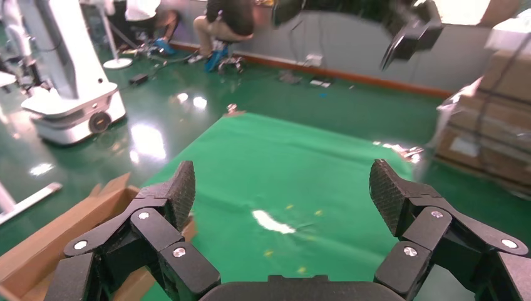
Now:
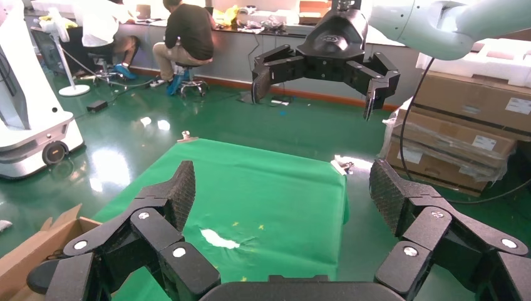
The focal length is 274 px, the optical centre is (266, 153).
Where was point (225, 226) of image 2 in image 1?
[278, 209]
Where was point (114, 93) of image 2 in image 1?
[154, 67]
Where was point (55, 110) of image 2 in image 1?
[101, 80]
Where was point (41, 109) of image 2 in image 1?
[88, 79]
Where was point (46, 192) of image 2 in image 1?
[91, 160]
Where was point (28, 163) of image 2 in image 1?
[76, 131]
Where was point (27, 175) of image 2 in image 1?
[75, 142]
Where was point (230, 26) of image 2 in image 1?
[272, 0]
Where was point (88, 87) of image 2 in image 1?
[130, 61]
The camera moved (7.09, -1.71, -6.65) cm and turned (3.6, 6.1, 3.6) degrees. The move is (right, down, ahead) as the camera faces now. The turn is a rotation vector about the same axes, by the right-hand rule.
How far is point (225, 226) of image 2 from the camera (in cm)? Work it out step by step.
Match in image 1: (278, 209)
Lens distortion: small
Corrected for the turn = (278, 209) rotated by (-3.6, -6.1, -3.6) degrees = (253, 227)
Disparity in x = 253 - 225 = 28 px
Pixels from centre = 253 - 266 = -13 px
Depth = (focal length × move right - pixels from centre × move ahead) / disparity = (274 × 7.09 - (-13) × (-6.65)) / 28 = (1942.66 - 86.45) / 28 = 1856.21 / 28 = 66.3 cm
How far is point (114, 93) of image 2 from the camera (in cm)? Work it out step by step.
Match in image 1: (154, 67)
Lens distortion: small
Corrected for the turn = (154, 67) rotated by (-3.6, -6.1, -3.6) degrees = (116, 90)
Disparity in y = 90 - 93 = -3 px, too small to triangulate
Estimated depth ≈ 349.9 cm
